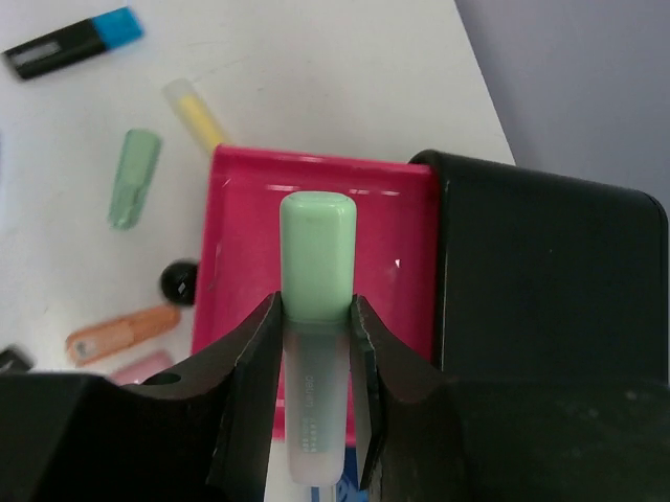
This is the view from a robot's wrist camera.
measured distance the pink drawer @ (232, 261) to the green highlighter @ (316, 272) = 5.5 inches
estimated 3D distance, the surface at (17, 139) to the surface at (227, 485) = 14.7 inches
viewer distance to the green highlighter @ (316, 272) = 5.1 inches
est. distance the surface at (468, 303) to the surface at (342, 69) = 11.7 inches
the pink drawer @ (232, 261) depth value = 10.1 inches
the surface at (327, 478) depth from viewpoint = 6.1 inches
